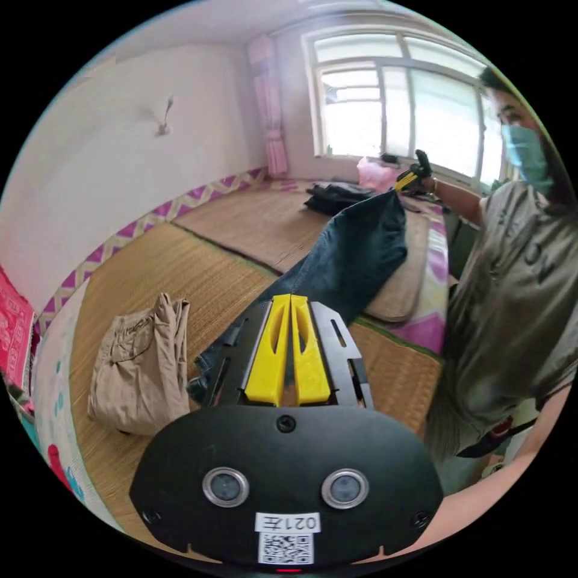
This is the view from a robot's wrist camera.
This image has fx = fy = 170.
Input: Where along the depth axis is pixel (257, 188), counting from the camera?
Output: Approx. 2.82 m.
Input: how far is pixel (257, 188) from pixel (146, 234) in real life
Output: Approx. 2.16 m.
Input: Depth to pixel (349, 174), please.
Output: Approx. 2.53 m.
